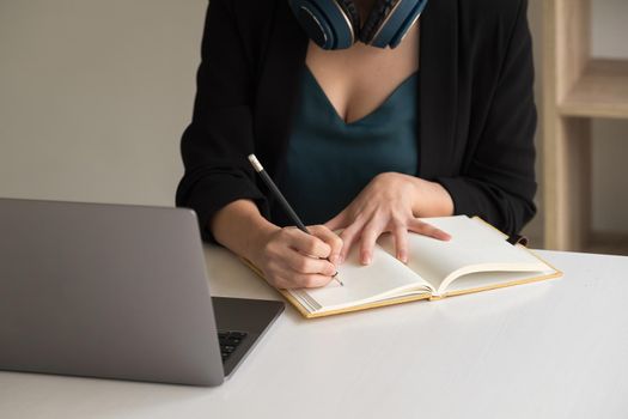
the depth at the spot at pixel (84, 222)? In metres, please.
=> 1.54 m
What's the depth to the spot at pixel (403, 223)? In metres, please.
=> 1.87 m
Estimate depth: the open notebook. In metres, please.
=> 1.79 m
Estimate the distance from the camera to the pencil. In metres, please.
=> 1.82 m
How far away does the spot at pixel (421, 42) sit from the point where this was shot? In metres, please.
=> 2.08 m
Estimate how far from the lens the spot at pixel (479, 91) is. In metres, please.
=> 2.10 m
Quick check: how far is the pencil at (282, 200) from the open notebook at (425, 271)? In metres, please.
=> 0.16 m
